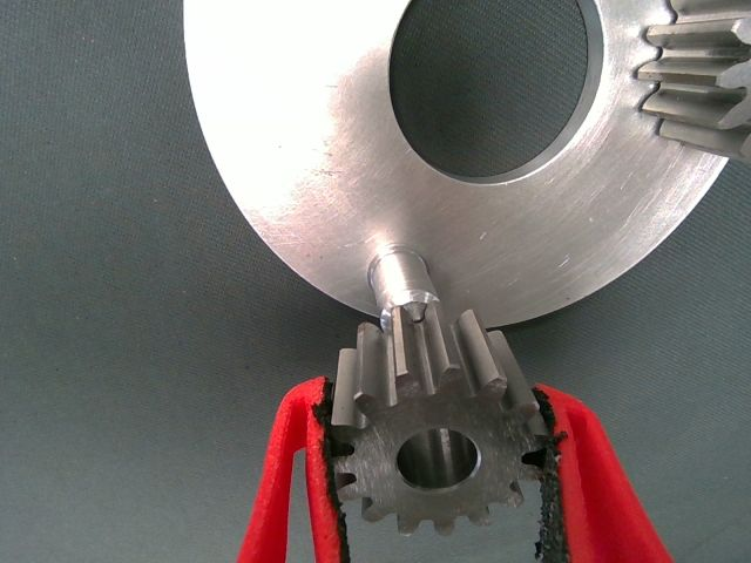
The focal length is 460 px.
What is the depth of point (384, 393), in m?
0.078
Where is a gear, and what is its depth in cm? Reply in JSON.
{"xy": [437, 413], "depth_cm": 7.8}
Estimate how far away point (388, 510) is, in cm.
8.7
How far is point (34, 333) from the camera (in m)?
0.126
